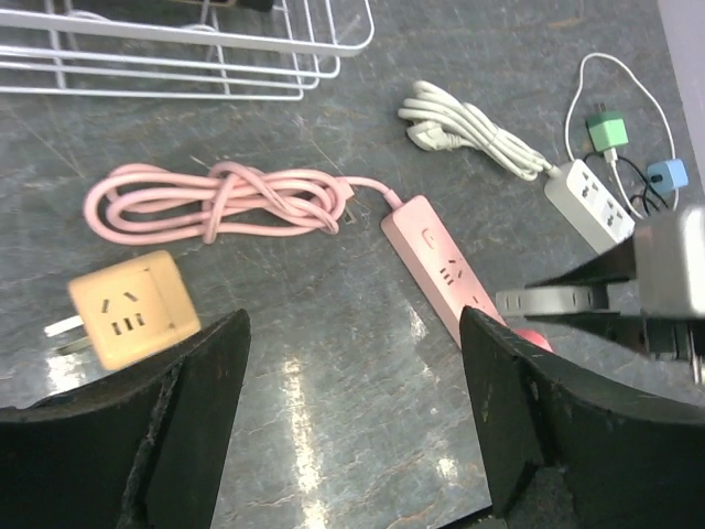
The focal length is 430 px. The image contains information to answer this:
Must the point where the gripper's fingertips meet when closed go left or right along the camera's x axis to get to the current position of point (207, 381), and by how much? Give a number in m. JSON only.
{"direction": "left", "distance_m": 0.036}

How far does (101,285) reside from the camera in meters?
0.24

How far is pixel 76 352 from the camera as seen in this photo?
28.0 cm

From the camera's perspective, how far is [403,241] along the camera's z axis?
14.93 inches

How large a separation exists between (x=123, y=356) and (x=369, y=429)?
203mm

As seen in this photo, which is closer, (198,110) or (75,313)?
(75,313)

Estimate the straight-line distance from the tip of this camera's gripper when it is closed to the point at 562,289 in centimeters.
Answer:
18.6

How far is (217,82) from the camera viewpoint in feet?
1.11

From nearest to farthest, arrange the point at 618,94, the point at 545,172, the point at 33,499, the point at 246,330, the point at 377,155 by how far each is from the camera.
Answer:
the point at 33,499, the point at 246,330, the point at 377,155, the point at 545,172, the point at 618,94

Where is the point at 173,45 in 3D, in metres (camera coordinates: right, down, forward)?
(-0.147, -0.175, 0.340)

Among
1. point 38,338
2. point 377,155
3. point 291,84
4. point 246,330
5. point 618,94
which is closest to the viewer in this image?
point 246,330

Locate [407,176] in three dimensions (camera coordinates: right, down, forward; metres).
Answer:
(0.047, -0.087, 0.420)

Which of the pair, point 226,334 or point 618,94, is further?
point 618,94

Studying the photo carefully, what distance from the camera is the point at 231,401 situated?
128mm

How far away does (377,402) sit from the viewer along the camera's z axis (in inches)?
14.46

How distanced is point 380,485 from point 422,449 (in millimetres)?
49

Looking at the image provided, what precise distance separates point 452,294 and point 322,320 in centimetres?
11.9

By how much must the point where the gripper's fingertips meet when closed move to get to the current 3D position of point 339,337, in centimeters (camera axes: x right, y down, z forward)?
(-1.4, 4.2, 21.3)

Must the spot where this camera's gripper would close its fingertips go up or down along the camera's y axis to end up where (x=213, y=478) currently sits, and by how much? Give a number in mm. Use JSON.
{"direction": "down", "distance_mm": 37}

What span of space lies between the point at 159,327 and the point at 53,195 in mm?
128

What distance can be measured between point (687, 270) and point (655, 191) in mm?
548

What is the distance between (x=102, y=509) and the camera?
0.07 m

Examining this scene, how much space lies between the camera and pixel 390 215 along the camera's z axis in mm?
378

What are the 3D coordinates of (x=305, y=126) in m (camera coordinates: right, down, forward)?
(-0.047, -0.124, 0.382)

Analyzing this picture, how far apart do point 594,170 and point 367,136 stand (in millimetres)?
330

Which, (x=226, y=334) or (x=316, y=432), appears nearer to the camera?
(x=226, y=334)

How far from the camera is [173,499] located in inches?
3.47
